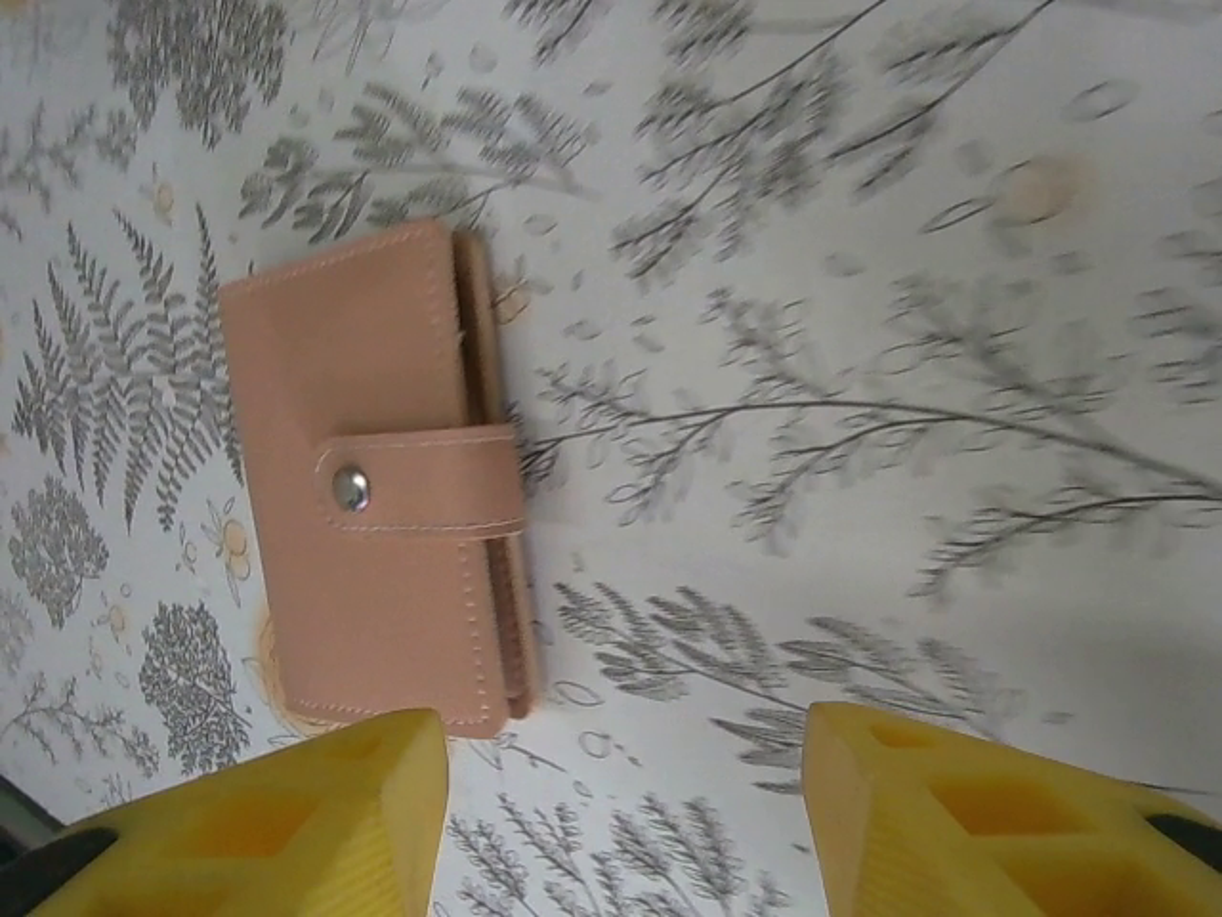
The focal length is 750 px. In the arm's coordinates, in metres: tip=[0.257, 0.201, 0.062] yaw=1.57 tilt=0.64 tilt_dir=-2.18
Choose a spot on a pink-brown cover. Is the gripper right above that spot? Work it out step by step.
Pink-brown cover: pixel (365, 480)
Spot straight below the gripper: (763, 632)
Offset right in the image ≈ -0.074 m
Offset up in the image ≈ 0.027 m
Image right, in the arm's axes = (cos(yaw), sin(yaw)) = (cos(1.57), sin(1.57)) = (0.001, 1.000)
Image up, in the arm's axes = (-sin(yaw), cos(yaw)) = (-1.000, 0.001)
Move = offset right × image right + offset up × image up = -0.074 × (0.001, 1.000) + 0.027 × (-1.000, 0.001) = (-0.027, -0.074) m
Goal = tip + move = (0.257, 0.201) + (-0.027, -0.074) = (0.230, 0.127) m
Length of the move = √((-0.027)² + (-0.074)²) = 0.079 m
Lined up (within 0.02 m)? 0.079 ≥ 0.02, so no
